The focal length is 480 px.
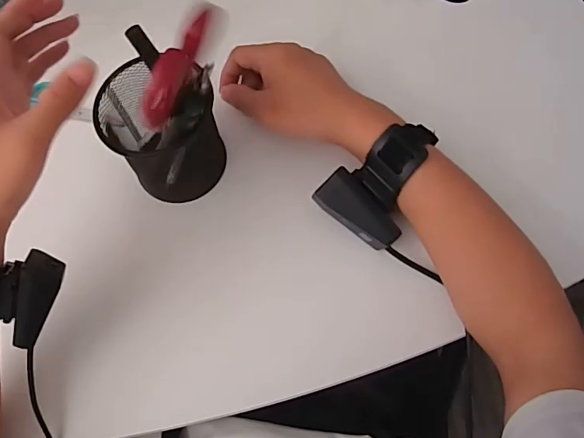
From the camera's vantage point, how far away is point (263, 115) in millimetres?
379

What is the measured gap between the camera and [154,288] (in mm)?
370

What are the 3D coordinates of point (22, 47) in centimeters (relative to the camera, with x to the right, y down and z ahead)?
(-17.0, -11.4, 26.0)

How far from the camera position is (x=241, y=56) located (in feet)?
1.245

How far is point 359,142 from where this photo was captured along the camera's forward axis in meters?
0.350

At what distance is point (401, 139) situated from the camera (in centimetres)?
33.9

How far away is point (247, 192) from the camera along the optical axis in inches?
15.81

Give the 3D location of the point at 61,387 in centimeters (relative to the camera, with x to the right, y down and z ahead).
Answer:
(-18.2, 14.0, 34.0)

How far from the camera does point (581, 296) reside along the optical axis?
108.6cm

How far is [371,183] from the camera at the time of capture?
360 millimetres

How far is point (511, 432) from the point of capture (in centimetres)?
27.1

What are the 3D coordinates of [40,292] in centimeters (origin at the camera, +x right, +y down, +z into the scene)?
(-16.5, 5.0, 28.4)
